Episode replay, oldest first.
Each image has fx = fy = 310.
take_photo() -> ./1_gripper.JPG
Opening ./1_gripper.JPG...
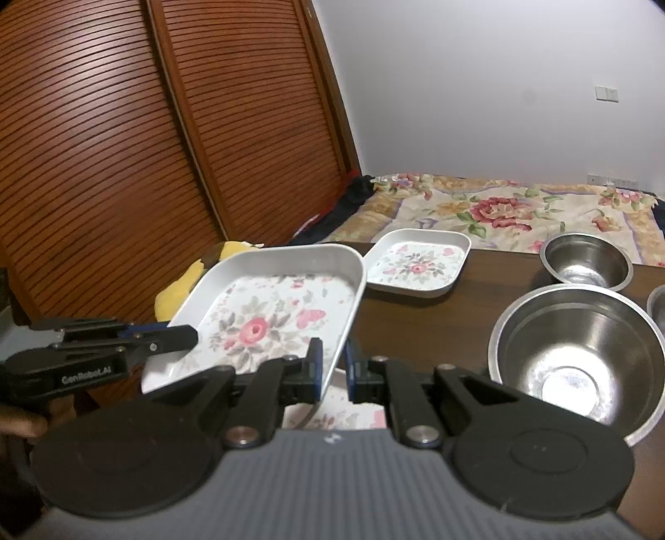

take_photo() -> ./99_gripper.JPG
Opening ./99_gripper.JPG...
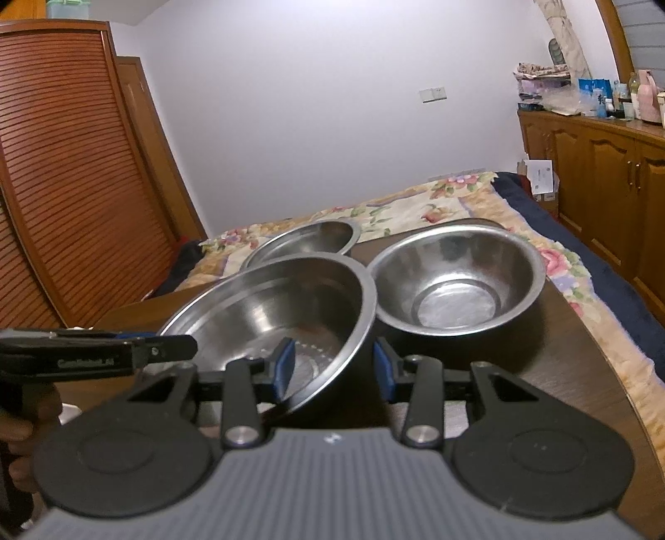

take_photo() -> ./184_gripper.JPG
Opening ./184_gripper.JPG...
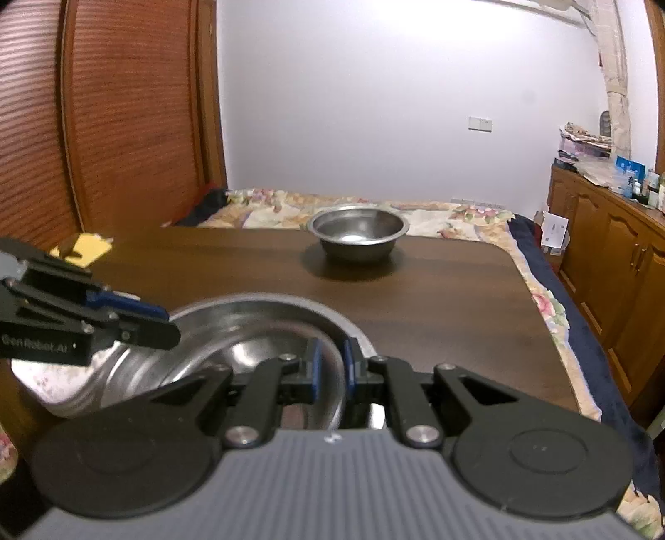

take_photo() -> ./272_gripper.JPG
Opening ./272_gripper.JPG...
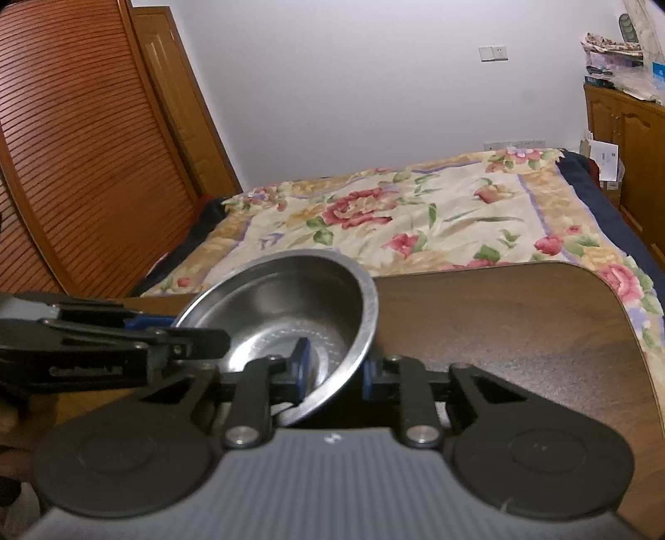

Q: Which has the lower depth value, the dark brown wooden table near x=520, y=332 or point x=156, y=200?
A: dark brown wooden table near x=520, y=332
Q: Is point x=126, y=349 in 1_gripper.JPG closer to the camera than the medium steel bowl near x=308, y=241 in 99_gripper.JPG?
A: Yes.
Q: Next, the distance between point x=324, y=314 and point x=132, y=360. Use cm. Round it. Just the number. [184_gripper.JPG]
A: 12
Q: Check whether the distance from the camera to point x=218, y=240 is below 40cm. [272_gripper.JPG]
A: No.
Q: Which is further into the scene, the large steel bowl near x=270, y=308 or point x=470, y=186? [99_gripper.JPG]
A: point x=470, y=186
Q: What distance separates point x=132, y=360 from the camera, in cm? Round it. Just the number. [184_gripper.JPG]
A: 15
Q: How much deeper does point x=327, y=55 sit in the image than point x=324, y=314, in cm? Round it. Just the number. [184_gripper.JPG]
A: 150
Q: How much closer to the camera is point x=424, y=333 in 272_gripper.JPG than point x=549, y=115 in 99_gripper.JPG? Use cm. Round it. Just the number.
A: 100
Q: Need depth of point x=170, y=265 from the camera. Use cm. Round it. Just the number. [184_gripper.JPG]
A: 39
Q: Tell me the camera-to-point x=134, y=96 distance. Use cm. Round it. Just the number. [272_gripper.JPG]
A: 85
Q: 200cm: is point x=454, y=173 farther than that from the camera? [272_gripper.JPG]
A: No.
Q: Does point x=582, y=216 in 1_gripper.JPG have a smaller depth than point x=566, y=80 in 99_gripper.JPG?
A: Yes.
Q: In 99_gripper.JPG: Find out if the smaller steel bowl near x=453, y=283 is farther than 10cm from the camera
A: Yes.
